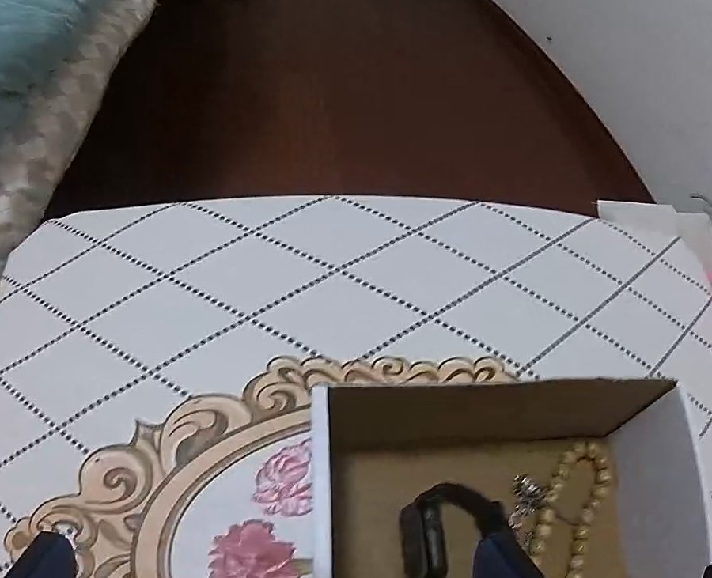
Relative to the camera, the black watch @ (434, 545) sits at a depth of 7.1 in.
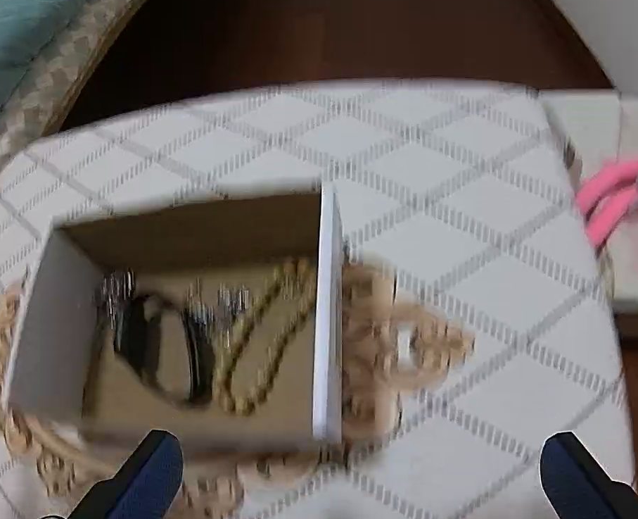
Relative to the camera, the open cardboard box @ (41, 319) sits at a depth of 8.6 in.
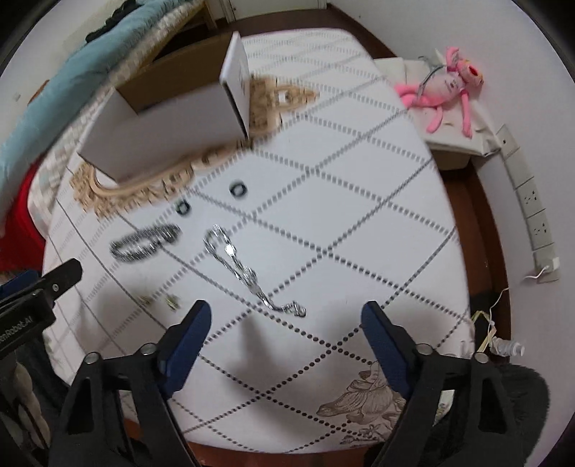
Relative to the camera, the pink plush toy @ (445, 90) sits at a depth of 16.0 in.
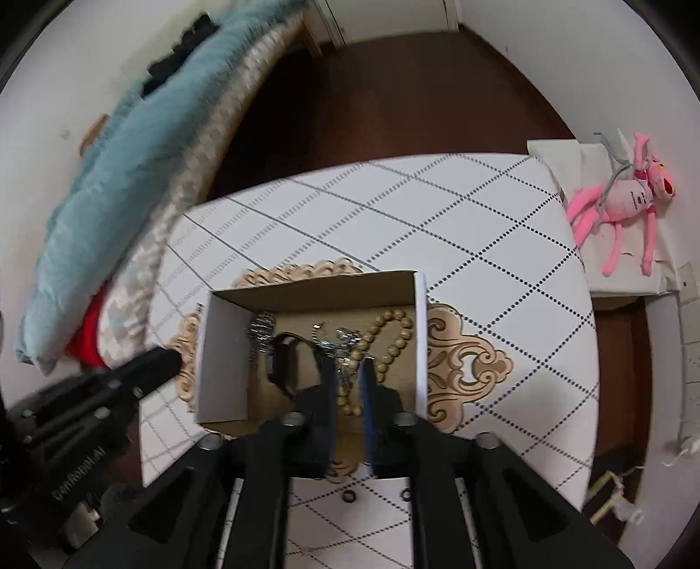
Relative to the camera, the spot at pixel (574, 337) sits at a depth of 6.9 in.
